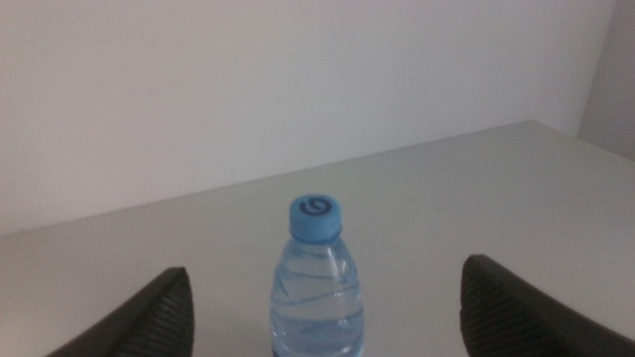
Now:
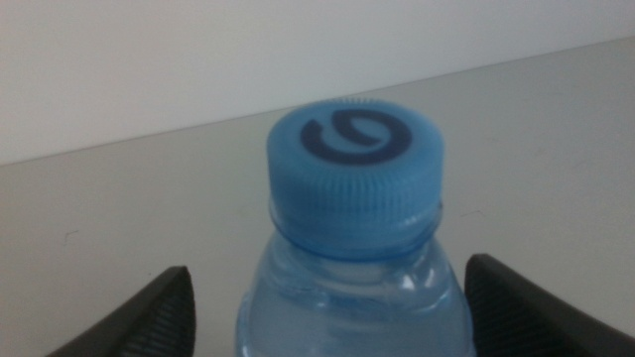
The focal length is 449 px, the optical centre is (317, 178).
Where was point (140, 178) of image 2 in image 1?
[182, 221]
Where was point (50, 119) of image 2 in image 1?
[121, 182]
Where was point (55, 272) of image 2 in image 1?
[139, 278]
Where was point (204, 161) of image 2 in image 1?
[223, 210]
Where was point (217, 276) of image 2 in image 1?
[239, 280]
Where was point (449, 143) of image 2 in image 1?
[387, 197]
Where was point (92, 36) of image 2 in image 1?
[155, 130]
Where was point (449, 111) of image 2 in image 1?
[389, 175]
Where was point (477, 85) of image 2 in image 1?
[411, 155]
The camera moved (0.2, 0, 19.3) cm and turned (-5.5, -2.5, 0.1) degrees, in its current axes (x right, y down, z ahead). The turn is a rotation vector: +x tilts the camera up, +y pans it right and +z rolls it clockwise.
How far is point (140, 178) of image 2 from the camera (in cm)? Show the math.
Same point in image 1: (182, 221)
Lens distortion: small
Without the rotation = (182, 221) rotated by (5.5, 2.5, -0.1) degrees = (204, 178)
Parallax in x = 204 − 140 = 64 px
Pixels from centre = 204 − 317 = -113 px
Depth = (focal length × move right − pixels from centre × move ahead) ÷ parallax = (449 × 0.2 − (-113) × 19.3) ÷ 64 = (89.8 − (-2180.9)) ÷ 64 = 2270.7 ÷ 64 = 35.5 cm
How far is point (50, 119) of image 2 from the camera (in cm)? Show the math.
Same point in image 1: (121, 182)
Lens distortion: small
Without the rotation = (121, 182) rotated by (5.5, 2.5, -0.1) degrees = (143, 139)
Parallax in x = 143 − 50 = 93 px
Pixels from centre = 143 − 317 = -174 px
Depth = (focal length × move right − pixels from centre × move ahead) ÷ parallax = (449 × 0.2 − (-174) × 19.3) ÷ 93 = (89.8 − (-3358.2)) ÷ 93 = 3448 ÷ 93 = 37.1 cm
